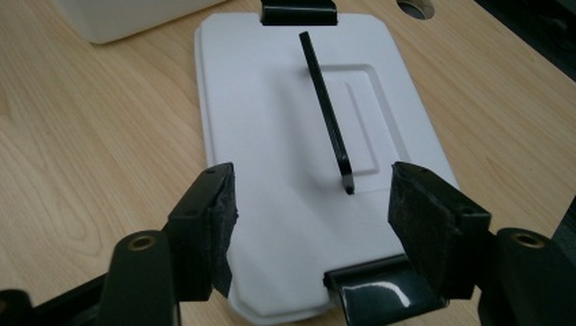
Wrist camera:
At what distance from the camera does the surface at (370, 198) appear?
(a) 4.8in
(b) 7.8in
(b) 7.8in

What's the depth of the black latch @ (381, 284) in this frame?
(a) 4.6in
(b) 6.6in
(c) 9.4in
(b) 6.6in

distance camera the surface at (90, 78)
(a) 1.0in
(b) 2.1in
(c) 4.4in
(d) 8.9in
(d) 8.9in

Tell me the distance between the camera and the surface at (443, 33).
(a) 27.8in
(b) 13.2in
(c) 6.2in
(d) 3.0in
(b) 13.2in

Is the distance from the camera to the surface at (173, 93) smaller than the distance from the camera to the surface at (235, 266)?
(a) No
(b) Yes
(a) No

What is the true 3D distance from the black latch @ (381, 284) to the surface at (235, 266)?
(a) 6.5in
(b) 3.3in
(b) 3.3in

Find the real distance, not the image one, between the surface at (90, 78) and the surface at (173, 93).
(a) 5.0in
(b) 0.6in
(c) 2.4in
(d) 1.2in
(c) 2.4in

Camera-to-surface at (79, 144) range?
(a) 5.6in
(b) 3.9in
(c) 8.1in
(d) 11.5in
(c) 8.1in

